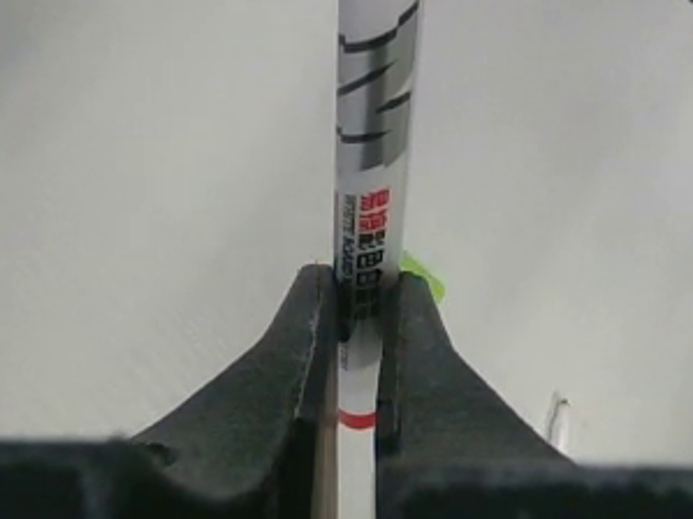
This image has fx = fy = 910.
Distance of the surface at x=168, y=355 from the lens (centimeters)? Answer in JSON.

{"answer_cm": 29.2}

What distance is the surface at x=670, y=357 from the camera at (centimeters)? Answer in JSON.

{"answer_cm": 42.7}

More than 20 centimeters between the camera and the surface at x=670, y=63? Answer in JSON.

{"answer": true}

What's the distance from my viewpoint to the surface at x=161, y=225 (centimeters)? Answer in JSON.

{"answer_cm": 29.1}

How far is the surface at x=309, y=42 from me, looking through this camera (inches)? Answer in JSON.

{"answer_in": 12.7}

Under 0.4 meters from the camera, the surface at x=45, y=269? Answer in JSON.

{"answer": true}

